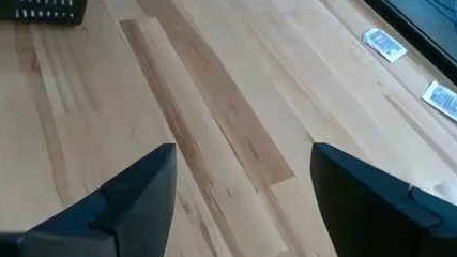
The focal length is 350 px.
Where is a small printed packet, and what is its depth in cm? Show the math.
Position in the image: (386, 46)
Edge pixels: (368, 31), (400, 57)
Span in pixels = √((400 - 368)² + (57 - 31)²) = 41 px
True span ≈ 5.8 cm
Distance = focal length · true span / span in pixels = 350 · 5.8 / 41 = 49.5 cm
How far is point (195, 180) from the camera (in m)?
0.280
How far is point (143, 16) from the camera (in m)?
0.397
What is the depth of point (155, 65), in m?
0.351
